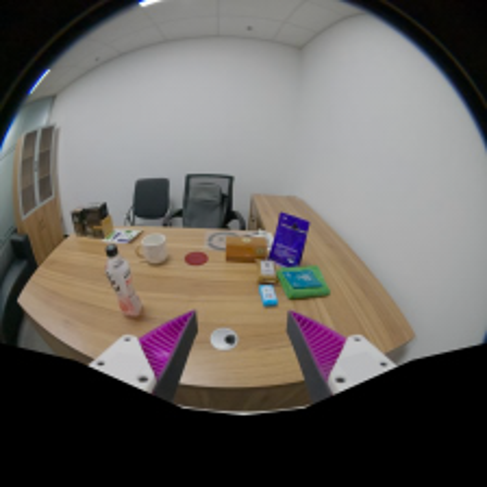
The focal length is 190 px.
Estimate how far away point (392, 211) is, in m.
0.635
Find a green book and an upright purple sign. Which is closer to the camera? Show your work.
Green book: pixel (309, 292), depth ~ 56.3 cm
Upright purple sign: pixel (290, 240), depth ~ 68.6 cm
Depths: 56.3 < 68.6
Closer: green book
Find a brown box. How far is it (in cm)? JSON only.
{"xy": [242, 246], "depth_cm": 68.6}
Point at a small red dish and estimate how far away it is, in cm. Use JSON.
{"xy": [196, 255], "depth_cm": 73.1}
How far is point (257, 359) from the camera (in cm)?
37.6
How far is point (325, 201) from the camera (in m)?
1.253
